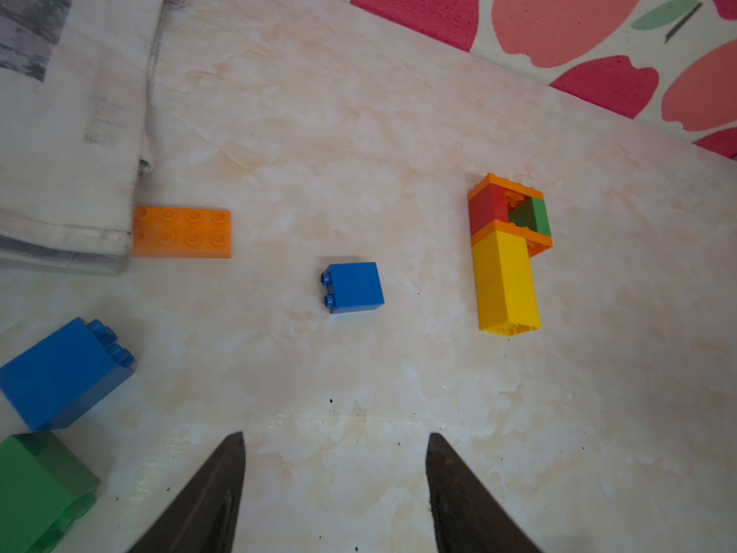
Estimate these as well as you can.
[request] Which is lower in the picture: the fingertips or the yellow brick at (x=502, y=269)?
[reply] the fingertips
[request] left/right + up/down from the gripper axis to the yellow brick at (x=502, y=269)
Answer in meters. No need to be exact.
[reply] 0.14 m to the right, 0.03 m down
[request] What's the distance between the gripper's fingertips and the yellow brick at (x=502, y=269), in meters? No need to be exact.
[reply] 0.22 m
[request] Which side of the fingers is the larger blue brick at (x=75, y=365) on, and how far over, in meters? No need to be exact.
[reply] 0.13 m to the left
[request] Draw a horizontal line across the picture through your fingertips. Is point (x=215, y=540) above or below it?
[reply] below
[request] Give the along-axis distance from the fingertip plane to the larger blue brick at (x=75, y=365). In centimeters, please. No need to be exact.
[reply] 5 cm
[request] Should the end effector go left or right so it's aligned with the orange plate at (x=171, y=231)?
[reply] left
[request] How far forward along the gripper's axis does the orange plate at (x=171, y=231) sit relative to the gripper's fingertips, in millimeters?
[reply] 132 mm
